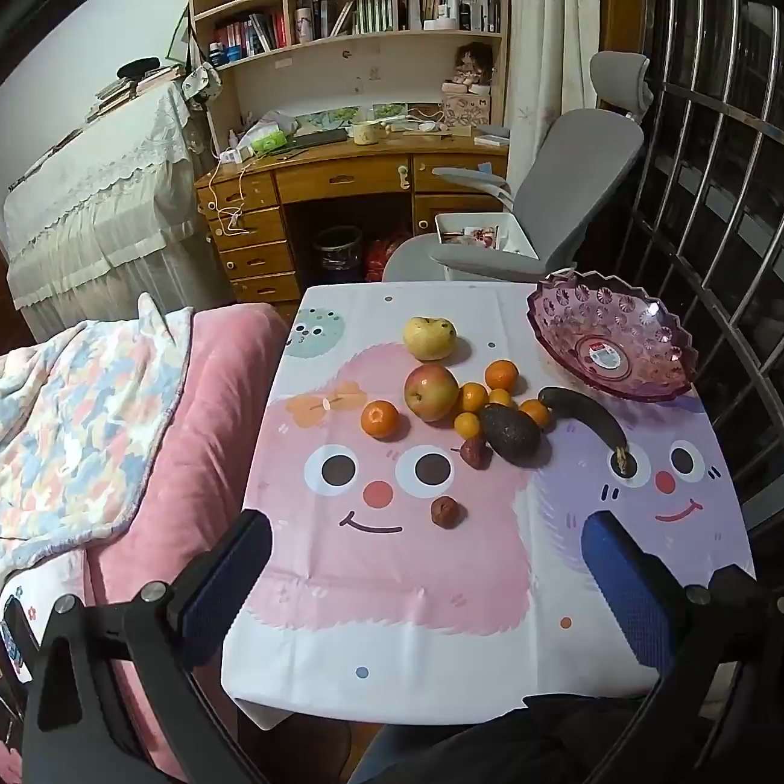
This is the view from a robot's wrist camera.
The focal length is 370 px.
1. Which side of the red apple, right or left, should a spoon go if it must sit between the red apple and the blackened banana in the picture?
right
2. After rotating the picture half a turn, is the blackened banana on the left or right of the yellow pear?
left
3. A hand reaching in from which edge of the photo is more likely to knock the dark avocado, left or right?
right
4. If you guide a person facing the camera toward the dark avocado by clock directions, with 12 straight ahead, is it closer to 9 o'clock or 3 o'clock?
9 o'clock
